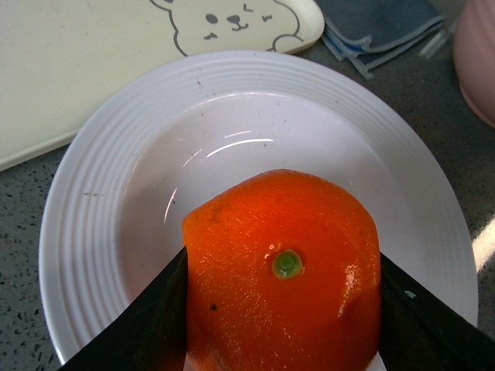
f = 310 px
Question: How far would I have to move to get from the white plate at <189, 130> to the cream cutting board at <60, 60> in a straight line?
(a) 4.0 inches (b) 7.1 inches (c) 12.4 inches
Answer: (a) 4.0 inches

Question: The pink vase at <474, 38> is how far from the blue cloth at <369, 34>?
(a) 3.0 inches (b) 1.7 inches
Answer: (a) 3.0 inches

